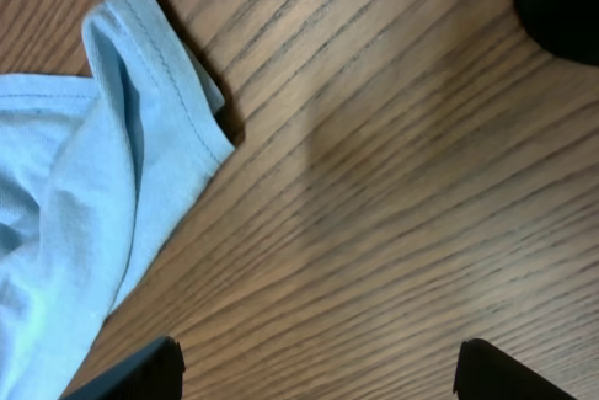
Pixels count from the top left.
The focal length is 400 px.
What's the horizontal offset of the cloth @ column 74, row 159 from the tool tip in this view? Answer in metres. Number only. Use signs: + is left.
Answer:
0.113
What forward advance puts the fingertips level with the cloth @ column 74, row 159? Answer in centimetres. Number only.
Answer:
10.4
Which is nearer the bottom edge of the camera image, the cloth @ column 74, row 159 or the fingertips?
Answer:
the fingertips
